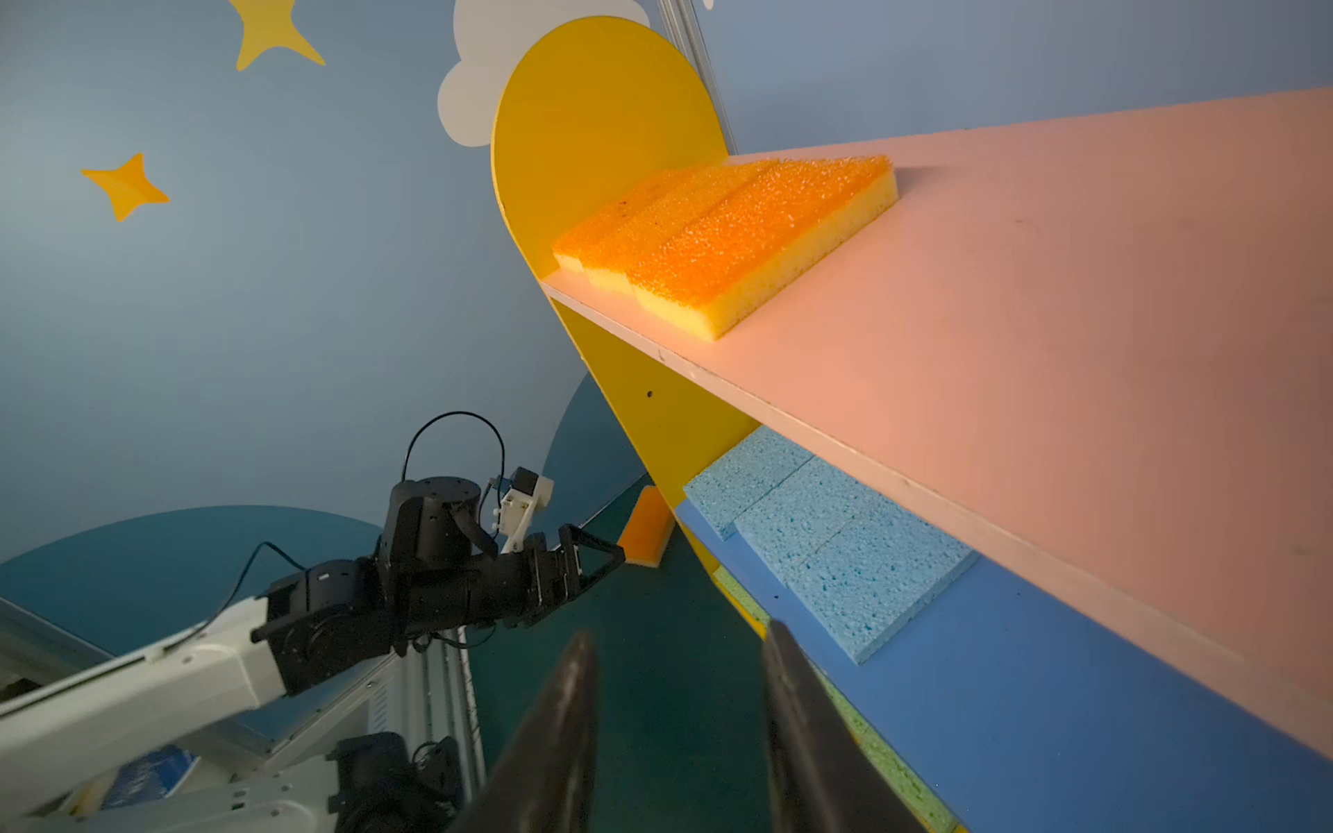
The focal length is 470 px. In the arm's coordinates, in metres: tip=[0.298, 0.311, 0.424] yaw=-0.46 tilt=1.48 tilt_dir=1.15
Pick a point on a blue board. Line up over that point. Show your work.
Blue board: pixel (1057, 733)
Where the gripper would land: (680, 671)
Offset right in the picture ≈ 0.128 m
Offset up in the picture ≈ 0.068 m (as if seen from straight overhead; perspective puts the point's pixel below the landing spot)
Picture right, in the arm's axes = (cos(yaw), sin(yaw)) = (cos(-0.46), sin(-0.46)) = (0.896, -0.444)
Picture up, in the arm's axes = (-sin(yaw), cos(yaw)) = (0.444, 0.896)
Move = offset right × picture right + offset up × picture up = 0.128 × (0.896, -0.444) + 0.068 × (0.444, 0.896) = (0.145, 0.004) m
Target = tip + move = (0.298, 0.311) + (0.145, 0.004) = (0.443, 0.315) m
Length of the move = √(0.145² + 0.004²) = 0.145 m
Lined up before the move (within 0.02 m)? 0.145 ≥ 0.02, so no
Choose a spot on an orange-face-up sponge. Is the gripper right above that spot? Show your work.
Orange-face-up sponge: pixel (705, 279)
Where the gripper would land: (680, 671)
Offset right in the picture ≈ 0.024 m
Offset up in the picture ≈ 0.131 m
Picture right, in the arm's axes = (cos(yaw), sin(yaw)) = (cos(-0.46), sin(-0.46)) = (0.896, -0.444)
Picture up, in the arm's axes = (-sin(yaw), cos(yaw)) = (0.444, 0.896)
Move = offset right × picture right + offset up × picture up = 0.024 × (0.896, -0.444) + 0.131 × (0.444, 0.896) = (0.080, 0.107) m
Target = tip + move = (0.298, 0.311) + (0.080, 0.107) = (0.378, 0.418) m
Length of the move = √(0.080² + 0.107²) = 0.134 m
Lined up (within 0.02 m)? 0.134 ≥ 0.02, so no
